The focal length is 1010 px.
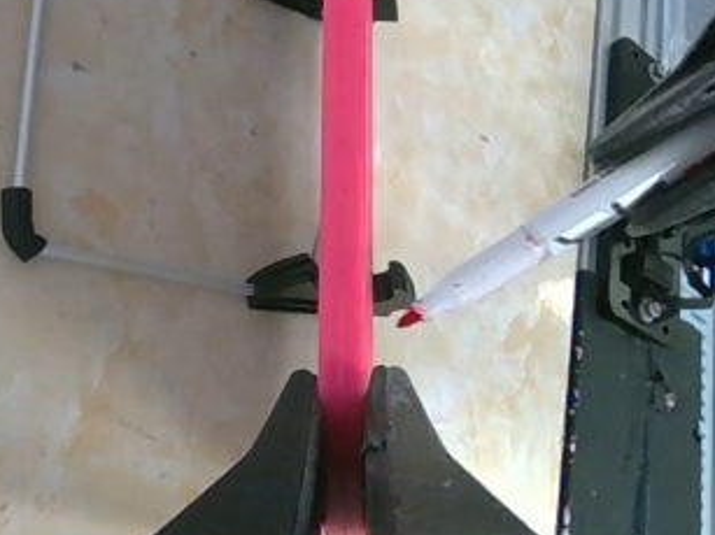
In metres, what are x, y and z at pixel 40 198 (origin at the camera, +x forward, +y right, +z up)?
(0.362, -0.114, 0.025)

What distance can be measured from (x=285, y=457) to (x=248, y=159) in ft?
1.096

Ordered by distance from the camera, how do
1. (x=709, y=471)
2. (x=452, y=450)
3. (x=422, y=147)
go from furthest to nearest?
1. (x=709, y=471)
2. (x=422, y=147)
3. (x=452, y=450)

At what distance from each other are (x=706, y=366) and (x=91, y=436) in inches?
16.57

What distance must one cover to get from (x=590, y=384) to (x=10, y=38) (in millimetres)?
347

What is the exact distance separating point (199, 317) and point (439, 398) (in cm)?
13.4

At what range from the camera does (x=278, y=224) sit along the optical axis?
435mm

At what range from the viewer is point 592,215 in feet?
0.664

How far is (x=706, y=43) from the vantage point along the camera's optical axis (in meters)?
0.216

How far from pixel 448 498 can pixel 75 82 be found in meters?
0.326

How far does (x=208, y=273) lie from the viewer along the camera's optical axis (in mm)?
405

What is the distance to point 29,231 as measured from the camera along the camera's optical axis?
351 mm

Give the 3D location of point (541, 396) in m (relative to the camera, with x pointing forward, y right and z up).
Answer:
(0.525, 0.096, -0.067)

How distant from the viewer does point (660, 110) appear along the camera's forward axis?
0.196 meters

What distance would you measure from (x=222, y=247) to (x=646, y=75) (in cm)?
36.5

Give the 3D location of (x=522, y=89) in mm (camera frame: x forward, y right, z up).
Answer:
(581, 95, 103)

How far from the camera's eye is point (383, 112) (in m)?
0.498

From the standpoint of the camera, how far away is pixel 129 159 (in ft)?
1.287

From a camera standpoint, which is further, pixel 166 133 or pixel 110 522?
pixel 166 133

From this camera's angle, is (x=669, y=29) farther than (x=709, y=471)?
Yes

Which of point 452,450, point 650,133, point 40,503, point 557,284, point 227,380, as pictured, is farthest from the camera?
point 557,284

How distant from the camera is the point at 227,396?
396 millimetres
